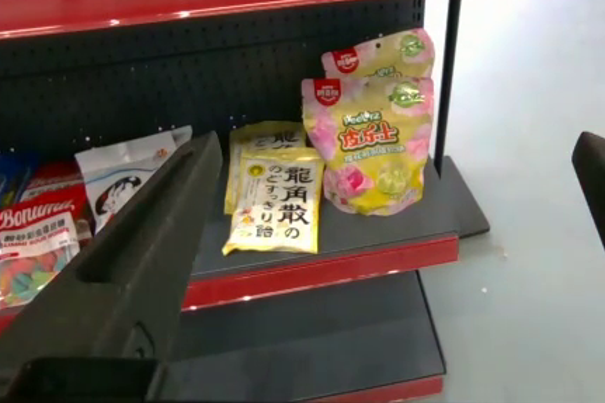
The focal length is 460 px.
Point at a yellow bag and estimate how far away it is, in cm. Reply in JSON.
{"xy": [274, 225], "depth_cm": 65.2}
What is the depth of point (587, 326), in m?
1.169
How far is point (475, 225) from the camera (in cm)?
133.4
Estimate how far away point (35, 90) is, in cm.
70.0
